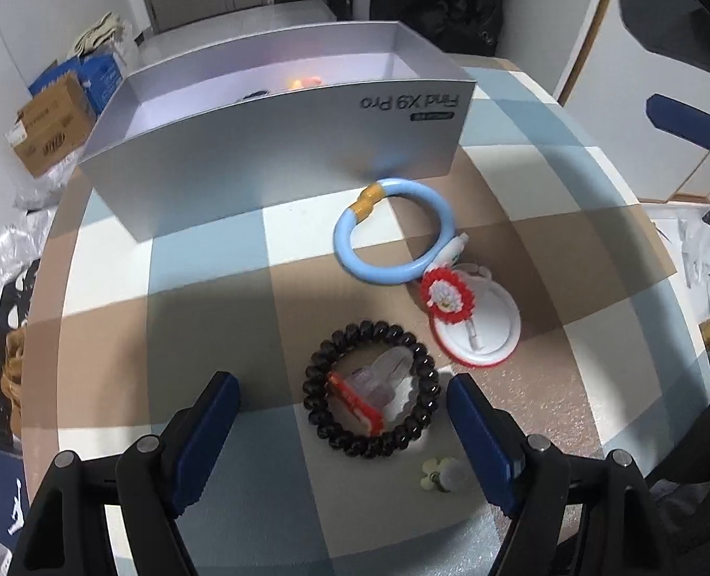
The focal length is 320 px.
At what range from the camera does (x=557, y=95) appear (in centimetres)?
32.1

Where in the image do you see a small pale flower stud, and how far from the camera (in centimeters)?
(440, 473), 9.7 centimeters

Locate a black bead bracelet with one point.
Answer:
(372,388)

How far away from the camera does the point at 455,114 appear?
0.431 feet

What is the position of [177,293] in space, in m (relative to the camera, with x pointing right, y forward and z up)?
(-0.081, 0.132, -0.002)

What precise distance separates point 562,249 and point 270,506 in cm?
18.5

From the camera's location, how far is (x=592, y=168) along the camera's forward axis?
186 millimetres

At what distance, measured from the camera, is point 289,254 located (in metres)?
0.143

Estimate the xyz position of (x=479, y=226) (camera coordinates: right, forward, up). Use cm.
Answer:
(6.4, 15.3, 3.1)

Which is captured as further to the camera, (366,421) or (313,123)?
(313,123)

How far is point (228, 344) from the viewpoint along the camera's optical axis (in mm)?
122

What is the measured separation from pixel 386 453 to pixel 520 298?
3.59 inches

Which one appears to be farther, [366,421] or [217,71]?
[217,71]

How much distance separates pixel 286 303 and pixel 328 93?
87 millimetres

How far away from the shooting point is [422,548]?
0.088 meters

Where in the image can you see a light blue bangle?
[393, 231]

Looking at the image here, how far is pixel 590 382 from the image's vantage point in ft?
0.383

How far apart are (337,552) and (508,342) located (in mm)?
107

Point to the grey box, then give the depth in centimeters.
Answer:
(289, 149), 12.8 centimeters

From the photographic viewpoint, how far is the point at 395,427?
10.4 centimetres

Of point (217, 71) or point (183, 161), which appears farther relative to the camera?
point (217, 71)
